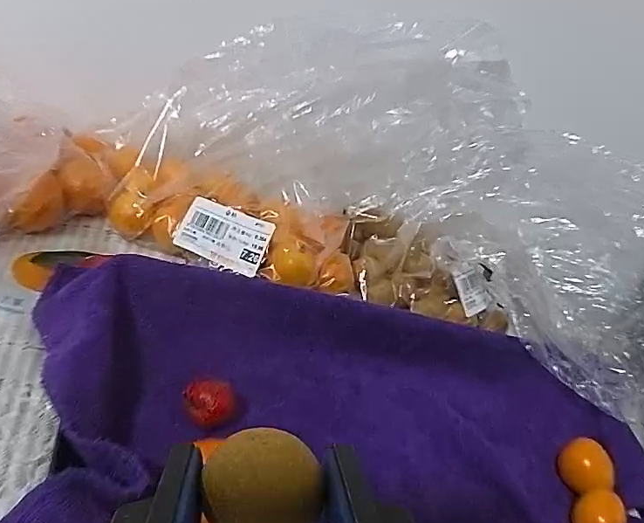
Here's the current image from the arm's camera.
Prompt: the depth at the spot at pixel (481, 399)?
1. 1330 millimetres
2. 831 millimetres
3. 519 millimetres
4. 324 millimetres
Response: 4

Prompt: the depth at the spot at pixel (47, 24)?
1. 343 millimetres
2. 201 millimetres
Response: 1

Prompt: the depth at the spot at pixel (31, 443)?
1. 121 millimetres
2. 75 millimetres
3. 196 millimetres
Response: 3

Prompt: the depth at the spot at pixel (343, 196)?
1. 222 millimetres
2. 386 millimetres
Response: 2

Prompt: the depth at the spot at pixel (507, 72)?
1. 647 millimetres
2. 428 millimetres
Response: 2

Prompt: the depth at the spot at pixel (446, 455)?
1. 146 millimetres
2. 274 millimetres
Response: 2

